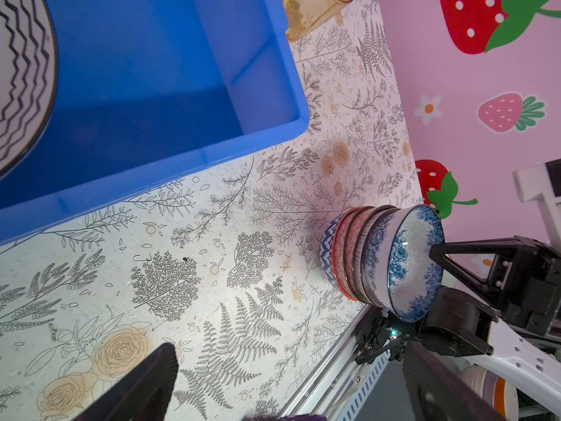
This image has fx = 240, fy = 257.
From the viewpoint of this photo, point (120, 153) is 0.211 m away.
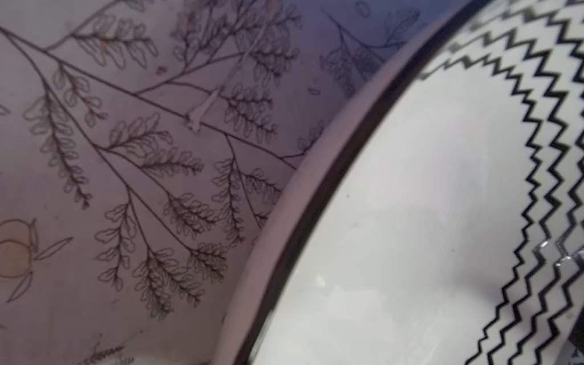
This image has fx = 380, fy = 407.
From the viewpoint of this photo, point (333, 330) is 0.146 m away.
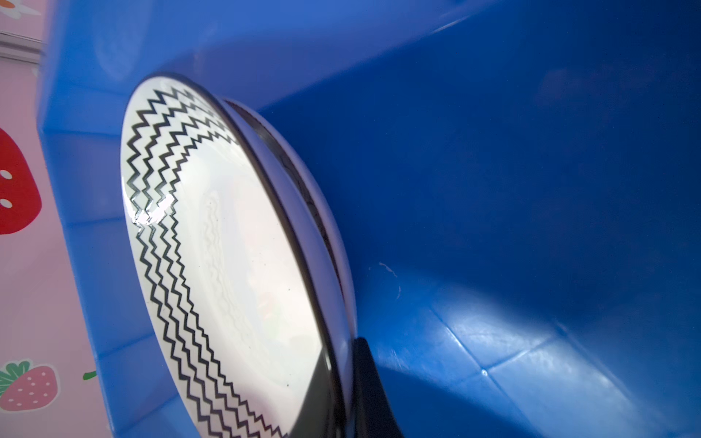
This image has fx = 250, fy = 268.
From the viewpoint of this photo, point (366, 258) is 0.134 m away.
